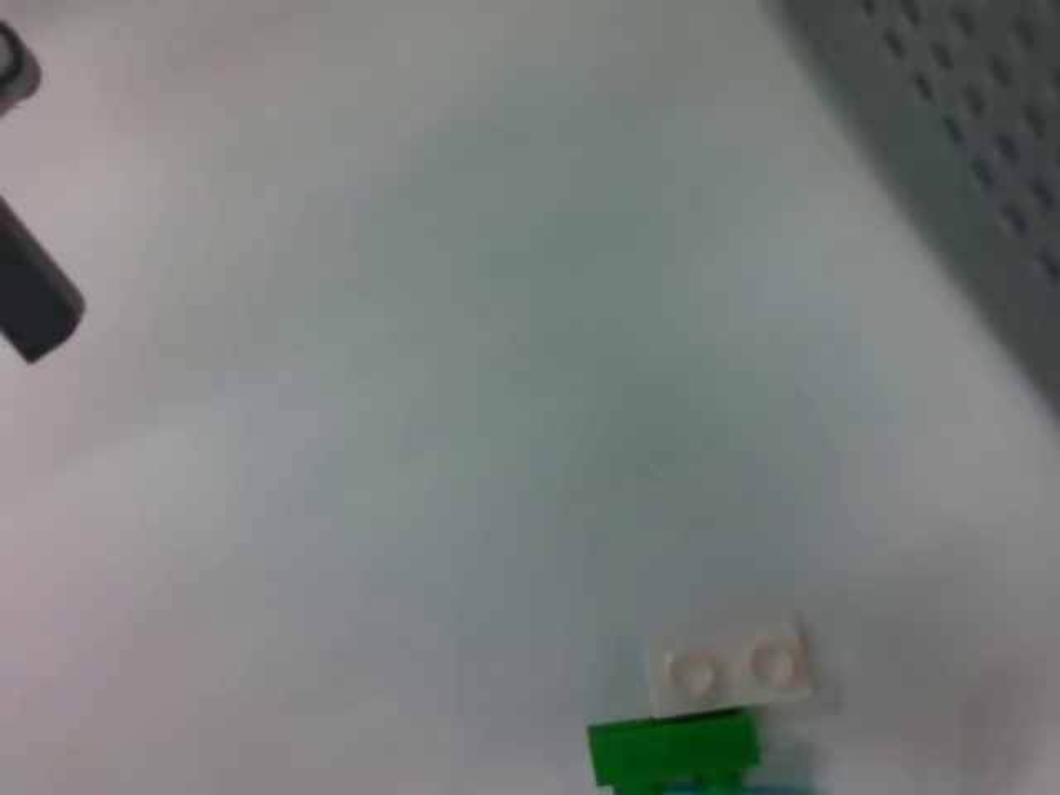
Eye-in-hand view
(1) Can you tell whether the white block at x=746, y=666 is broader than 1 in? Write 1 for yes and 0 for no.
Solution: 0
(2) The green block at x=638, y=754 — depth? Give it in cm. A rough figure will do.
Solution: roughly 19 cm
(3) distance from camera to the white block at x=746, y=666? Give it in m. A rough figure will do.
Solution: roughly 0.20 m
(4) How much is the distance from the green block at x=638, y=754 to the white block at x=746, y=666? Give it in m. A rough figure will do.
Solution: roughly 0.03 m
